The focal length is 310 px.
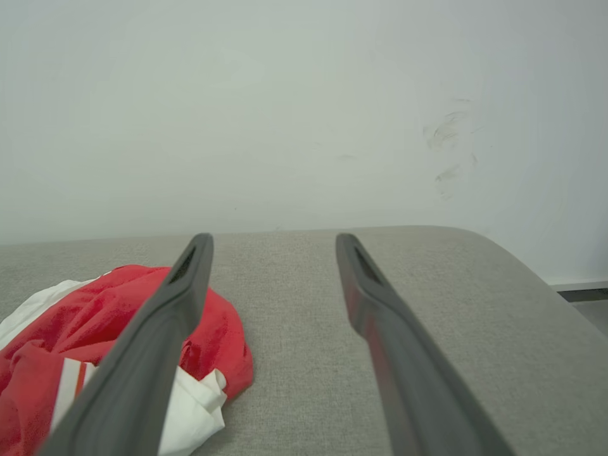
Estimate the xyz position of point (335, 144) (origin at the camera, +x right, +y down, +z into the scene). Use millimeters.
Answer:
(61, -165, 620)

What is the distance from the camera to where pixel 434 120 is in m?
0.618

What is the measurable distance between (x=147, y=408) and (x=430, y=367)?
0.059m

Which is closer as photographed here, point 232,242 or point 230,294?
point 230,294

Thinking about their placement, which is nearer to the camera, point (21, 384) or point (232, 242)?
point (21, 384)

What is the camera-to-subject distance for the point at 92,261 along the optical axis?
1.346ft

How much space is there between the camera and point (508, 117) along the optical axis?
63.0 centimetres

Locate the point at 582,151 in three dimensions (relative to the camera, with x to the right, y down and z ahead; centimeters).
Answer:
(57.6, -15.9, 67.7)

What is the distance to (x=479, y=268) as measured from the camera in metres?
0.419

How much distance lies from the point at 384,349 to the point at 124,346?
0.059 meters

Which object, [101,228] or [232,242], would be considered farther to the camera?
[101,228]

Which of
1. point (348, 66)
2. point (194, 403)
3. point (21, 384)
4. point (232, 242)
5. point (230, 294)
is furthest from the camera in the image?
point (348, 66)

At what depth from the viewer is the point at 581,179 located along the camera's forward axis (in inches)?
27.89

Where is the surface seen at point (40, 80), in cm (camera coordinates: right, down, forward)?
(-48.6, -27.4, 50.8)

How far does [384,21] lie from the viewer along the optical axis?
0.534 m

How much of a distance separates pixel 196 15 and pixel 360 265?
1.913 ft

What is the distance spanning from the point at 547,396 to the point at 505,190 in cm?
54.1

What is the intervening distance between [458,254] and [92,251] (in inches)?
20.96

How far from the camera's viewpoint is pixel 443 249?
459 millimetres

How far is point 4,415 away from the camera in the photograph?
15.2 cm

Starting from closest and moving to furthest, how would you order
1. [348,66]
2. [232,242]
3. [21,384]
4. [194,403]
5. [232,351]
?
1. [21,384]
2. [194,403]
3. [232,351]
4. [232,242]
5. [348,66]

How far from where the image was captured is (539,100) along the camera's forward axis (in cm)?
62.1

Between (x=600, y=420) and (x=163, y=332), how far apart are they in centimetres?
33.9
